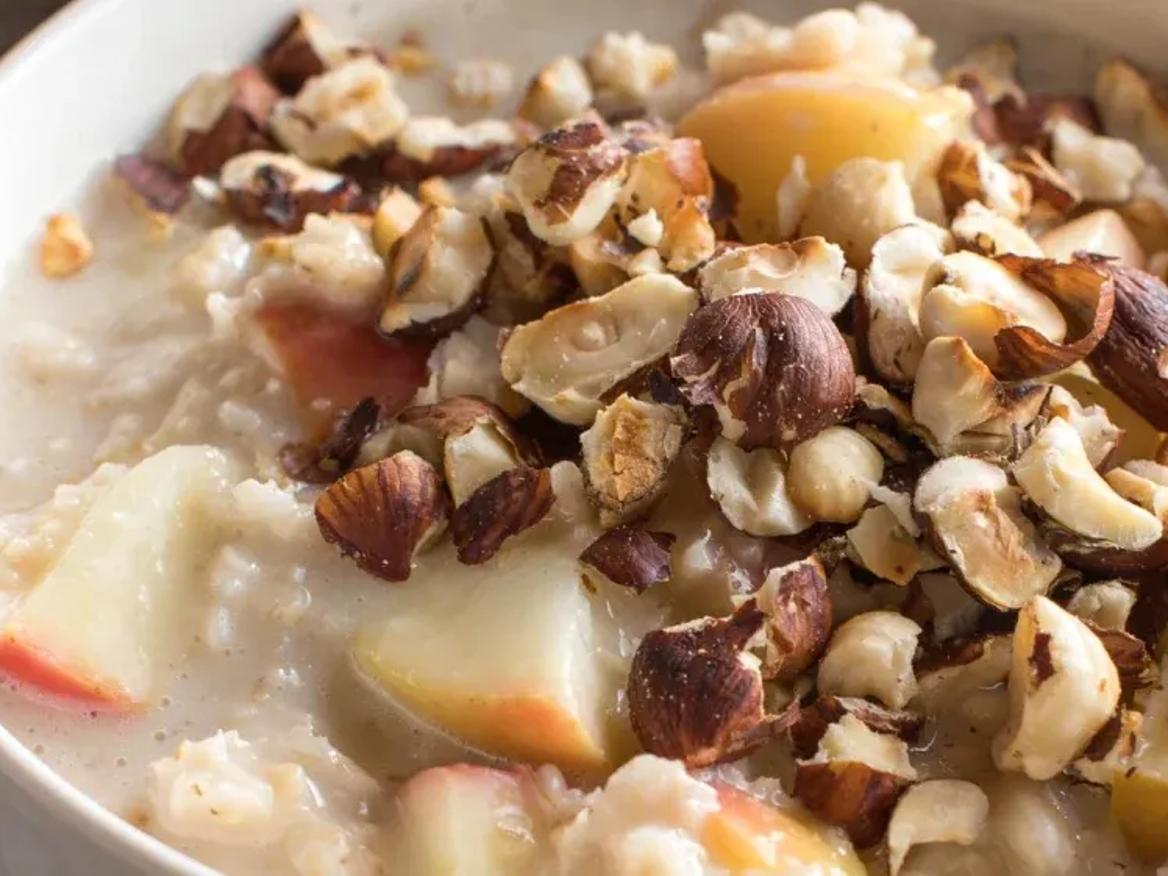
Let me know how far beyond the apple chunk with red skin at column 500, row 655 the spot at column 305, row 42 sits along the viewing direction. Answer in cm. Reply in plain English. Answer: I'd say 6.5 centimetres.
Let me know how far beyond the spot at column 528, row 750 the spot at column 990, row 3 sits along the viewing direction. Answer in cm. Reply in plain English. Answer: I'd say 6.1 centimetres.
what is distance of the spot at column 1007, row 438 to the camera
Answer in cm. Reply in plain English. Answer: Around 29.7 centimetres.
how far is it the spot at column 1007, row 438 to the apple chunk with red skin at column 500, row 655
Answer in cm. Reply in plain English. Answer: Around 4.4 centimetres.
